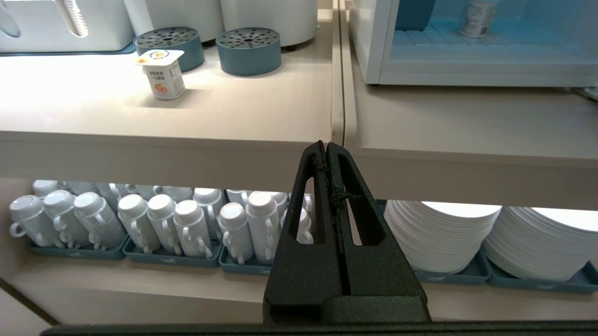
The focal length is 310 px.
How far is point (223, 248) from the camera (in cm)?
79.7
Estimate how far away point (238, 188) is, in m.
0.462
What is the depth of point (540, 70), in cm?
46.0
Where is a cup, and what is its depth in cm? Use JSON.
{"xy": [161, 74], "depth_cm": 45.6}
